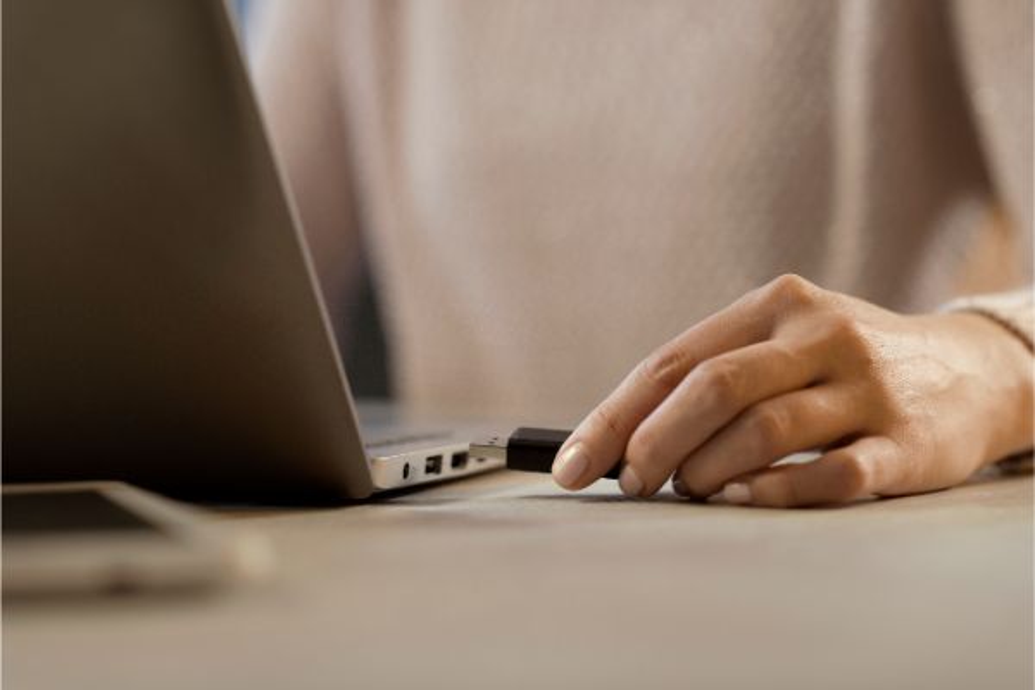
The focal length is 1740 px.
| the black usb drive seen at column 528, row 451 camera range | 582mm |
